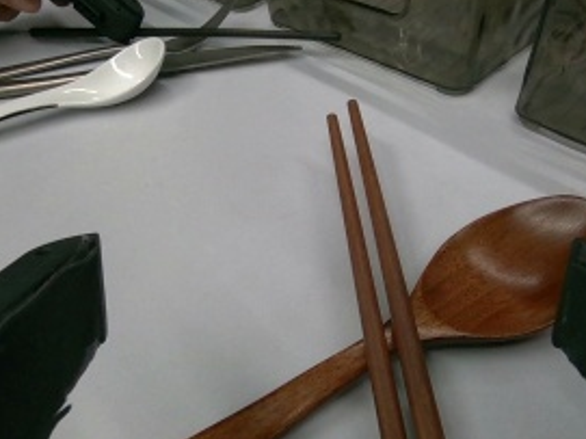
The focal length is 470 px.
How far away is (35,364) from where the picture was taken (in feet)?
0.223

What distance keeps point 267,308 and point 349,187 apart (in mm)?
53

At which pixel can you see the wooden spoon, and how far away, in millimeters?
(496,269), 149 millimeters

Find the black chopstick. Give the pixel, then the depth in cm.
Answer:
(236, 35), 29.7 cm

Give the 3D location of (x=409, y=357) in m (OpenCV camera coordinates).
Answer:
(0.032, 0.038, 0.129)

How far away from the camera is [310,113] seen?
23.7 cm

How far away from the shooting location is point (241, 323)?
161 mm

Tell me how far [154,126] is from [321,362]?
0.543ft

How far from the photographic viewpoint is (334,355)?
0.450 feet

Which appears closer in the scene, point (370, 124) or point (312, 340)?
point (312, 340)

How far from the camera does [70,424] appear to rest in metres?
0.144

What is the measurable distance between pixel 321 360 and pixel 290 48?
18.9 cm

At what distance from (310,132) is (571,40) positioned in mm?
111

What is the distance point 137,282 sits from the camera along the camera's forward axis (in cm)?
17.9

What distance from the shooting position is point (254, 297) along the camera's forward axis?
0.167m

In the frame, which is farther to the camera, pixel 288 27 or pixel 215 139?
pixel 288 27

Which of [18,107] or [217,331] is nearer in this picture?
[217,331]

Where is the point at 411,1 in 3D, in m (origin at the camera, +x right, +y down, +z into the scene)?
(0.054, -0.100, 0.215)

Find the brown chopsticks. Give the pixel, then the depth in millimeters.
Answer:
[394,280], 145 millimeters

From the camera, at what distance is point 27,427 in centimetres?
6.7
